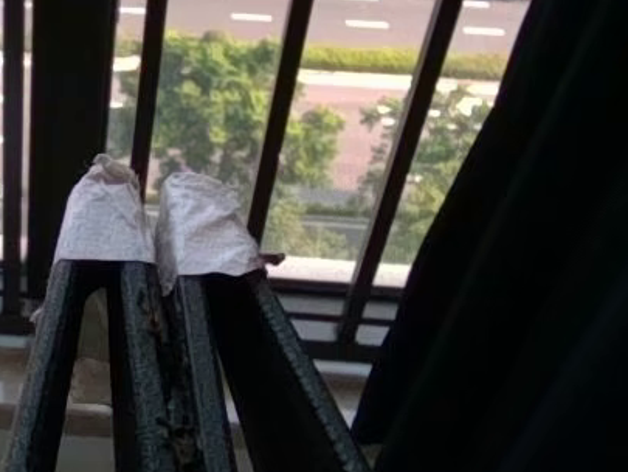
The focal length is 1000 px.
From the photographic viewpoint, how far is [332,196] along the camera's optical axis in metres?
1.093

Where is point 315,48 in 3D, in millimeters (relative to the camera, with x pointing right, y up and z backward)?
(-2, 172, -958)

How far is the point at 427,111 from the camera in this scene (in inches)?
39.09

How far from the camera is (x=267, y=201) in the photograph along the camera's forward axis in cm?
105.9

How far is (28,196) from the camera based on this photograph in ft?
3.376

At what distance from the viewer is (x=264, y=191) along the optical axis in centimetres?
105.0

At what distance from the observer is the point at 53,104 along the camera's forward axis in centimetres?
96.3

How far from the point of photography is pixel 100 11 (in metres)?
0.907

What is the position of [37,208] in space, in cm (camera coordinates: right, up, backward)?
(-28.8, 2.9, -103.6)

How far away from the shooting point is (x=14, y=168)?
1.010 m

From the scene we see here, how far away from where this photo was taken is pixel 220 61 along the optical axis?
3.167 feet
